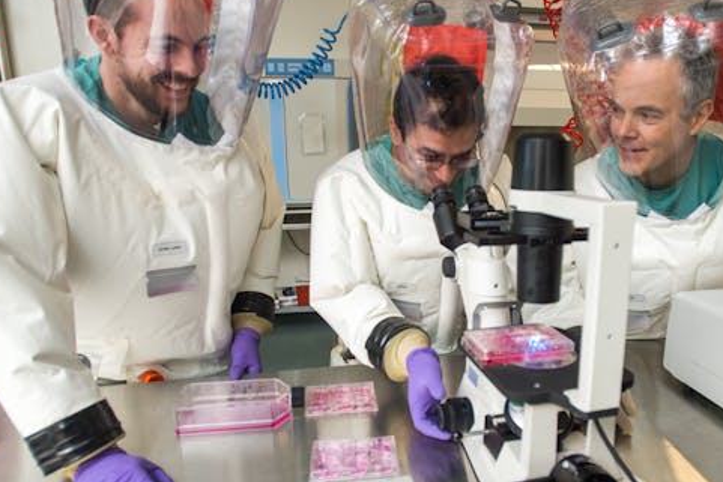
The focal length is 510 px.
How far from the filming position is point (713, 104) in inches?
41.7

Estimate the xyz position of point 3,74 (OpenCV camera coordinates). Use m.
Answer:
(-1.73, -0.81, 2.81)

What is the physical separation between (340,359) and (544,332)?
705 millimetres

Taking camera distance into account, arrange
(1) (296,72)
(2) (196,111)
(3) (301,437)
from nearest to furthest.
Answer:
(3) (301,437) → (2) (196,111) → (1) (296,72)

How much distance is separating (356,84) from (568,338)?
0.78m

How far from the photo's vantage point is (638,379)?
93 cm

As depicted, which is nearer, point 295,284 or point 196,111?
point 196,111

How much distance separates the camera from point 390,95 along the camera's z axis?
106 cm

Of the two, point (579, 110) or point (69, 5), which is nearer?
point (69, 5)

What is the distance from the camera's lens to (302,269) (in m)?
3.37

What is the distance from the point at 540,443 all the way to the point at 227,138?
2.68ft

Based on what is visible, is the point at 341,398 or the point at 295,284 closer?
the point at 341,398

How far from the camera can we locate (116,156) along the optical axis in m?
0.96

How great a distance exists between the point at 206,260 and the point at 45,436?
43cm

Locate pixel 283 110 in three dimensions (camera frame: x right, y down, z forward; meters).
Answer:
(-0.38, -0.67, 2.74)

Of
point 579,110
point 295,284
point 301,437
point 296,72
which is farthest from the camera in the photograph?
point 295,284

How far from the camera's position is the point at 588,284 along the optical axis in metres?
0.48

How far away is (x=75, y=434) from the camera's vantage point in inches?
28.0

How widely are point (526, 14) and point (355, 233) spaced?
2309 mm

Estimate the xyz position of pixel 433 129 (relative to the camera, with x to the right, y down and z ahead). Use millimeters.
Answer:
(144, -213, 985)

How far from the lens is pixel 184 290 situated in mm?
1066

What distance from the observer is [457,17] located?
1.08 meters

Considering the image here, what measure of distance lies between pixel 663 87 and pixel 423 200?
0.58 metres
